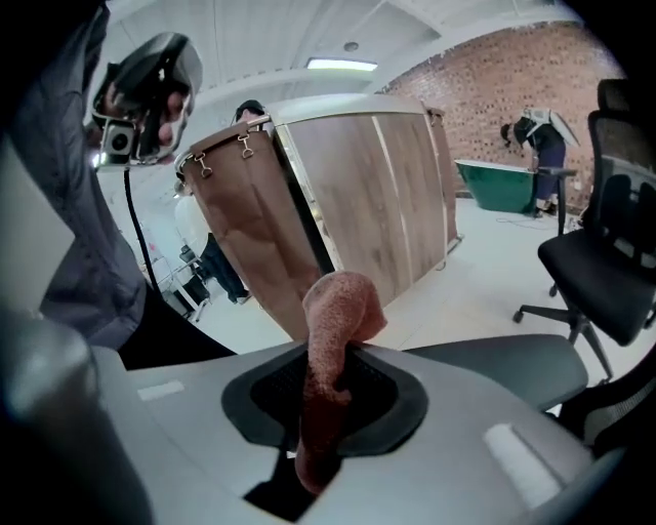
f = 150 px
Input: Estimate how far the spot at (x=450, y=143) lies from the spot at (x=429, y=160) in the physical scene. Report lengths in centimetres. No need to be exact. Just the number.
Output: 236
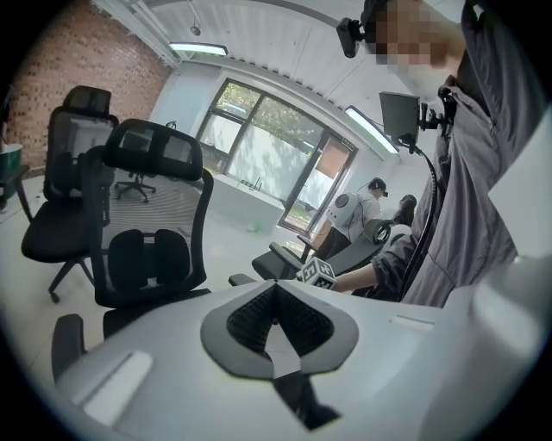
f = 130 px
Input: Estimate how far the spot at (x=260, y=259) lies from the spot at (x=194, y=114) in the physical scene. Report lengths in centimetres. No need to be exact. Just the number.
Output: 324
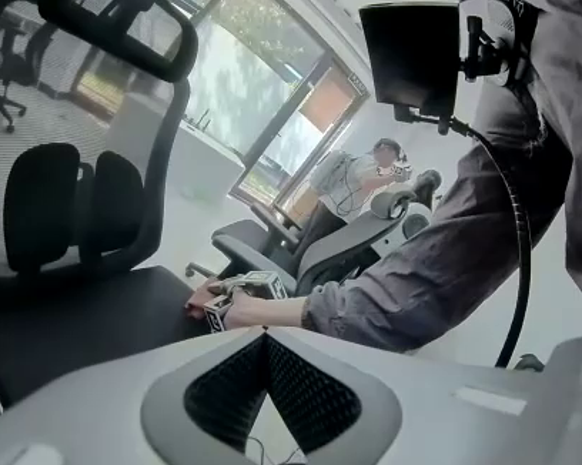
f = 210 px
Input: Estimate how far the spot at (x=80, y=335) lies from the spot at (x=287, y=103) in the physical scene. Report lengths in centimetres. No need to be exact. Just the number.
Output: 331
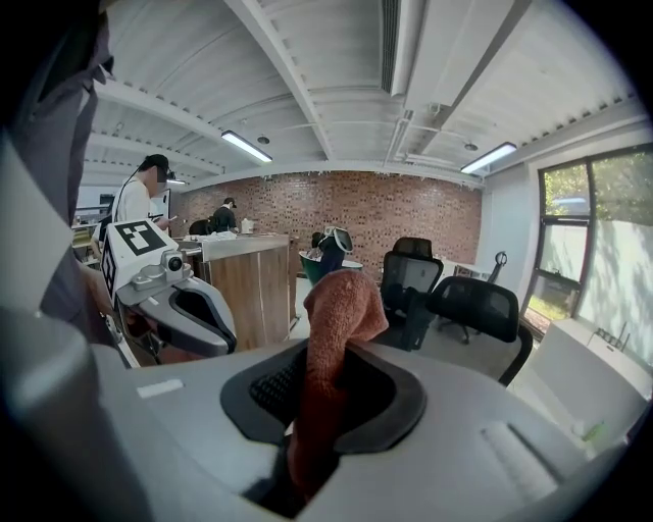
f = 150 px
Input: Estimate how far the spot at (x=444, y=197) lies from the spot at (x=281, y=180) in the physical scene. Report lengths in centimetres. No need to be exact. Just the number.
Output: 367
